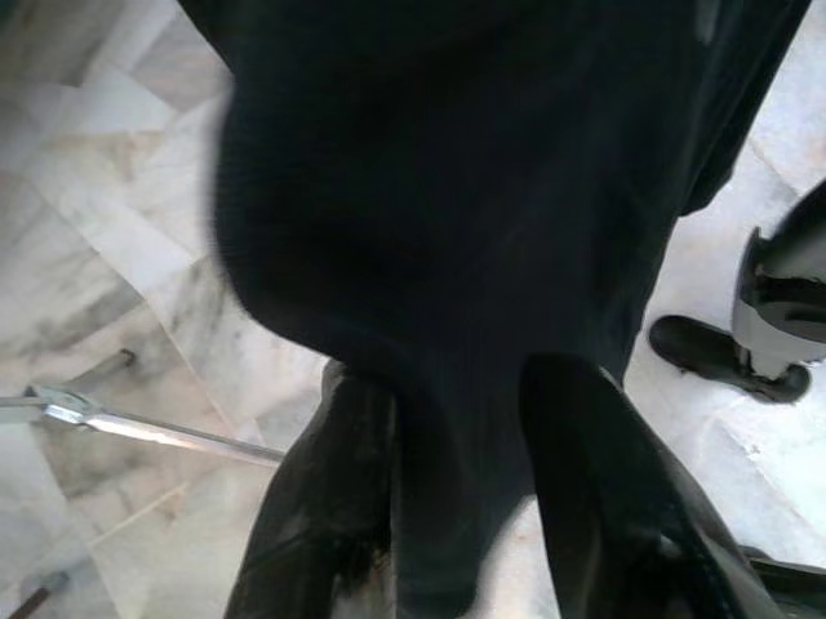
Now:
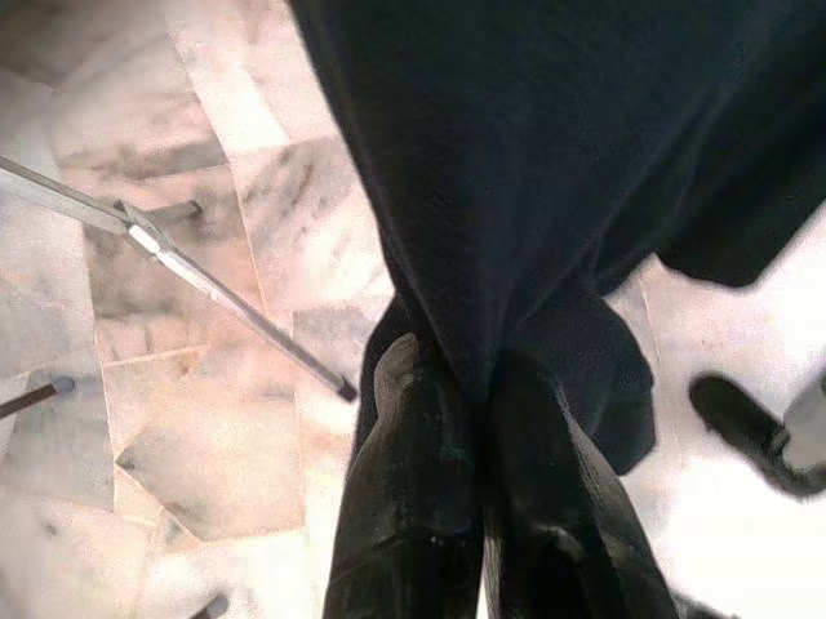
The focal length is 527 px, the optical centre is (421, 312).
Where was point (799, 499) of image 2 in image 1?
[792, 404]
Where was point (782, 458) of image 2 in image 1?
[756, 372]
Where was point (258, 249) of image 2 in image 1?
[201, 370]
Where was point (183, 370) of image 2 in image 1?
[170, 517]
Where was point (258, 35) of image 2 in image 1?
[132, 171]
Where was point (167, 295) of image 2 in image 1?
[130, 450]
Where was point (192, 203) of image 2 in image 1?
[123, 351]
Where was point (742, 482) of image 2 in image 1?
[734, 409]
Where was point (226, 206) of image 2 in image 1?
[157, 342]
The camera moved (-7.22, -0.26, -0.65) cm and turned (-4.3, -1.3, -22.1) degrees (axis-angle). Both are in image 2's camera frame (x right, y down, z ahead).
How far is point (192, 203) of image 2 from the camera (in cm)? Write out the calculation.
Same point in image 1: (123, 351)
Lens distortion: small
With the camera's turn undone = (123, 351) rotated by (4.3, 1.3, 22.1) degrees = (151, 200)
Disparity in x = 151 - 192 = -41 px
Pixels from centre = 151 - 421 = -270 px
Depth = (focal length * move right - pixels from centre * move ahead) / disparity = (527 * (-7.22) - (-270) * (-0.65)) / (-41) = (-3804.94 - 175.5) / (-41) = -3980.44 / (-41) = 97.1 cm
